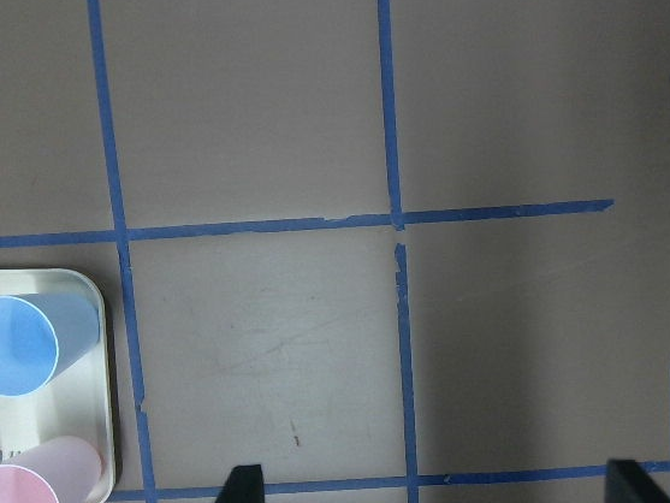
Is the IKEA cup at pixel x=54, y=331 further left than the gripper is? yes
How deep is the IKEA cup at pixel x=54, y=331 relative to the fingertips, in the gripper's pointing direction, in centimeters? In the gripper's forward direction, the gap from the tips to the IKEA cup at pixel x=54, y=331 measures 24.5 centimeters.
